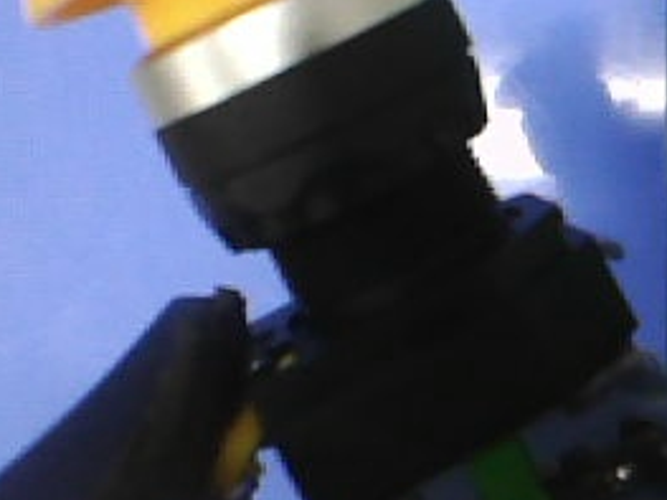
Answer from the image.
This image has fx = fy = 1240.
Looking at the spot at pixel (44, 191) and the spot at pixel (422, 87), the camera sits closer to the spot at pixel (422, 87).
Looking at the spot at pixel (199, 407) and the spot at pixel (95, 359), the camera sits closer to the spot at pixel (199, 407).
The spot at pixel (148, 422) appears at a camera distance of 9.8cm.
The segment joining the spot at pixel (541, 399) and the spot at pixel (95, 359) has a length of 17.4cm.
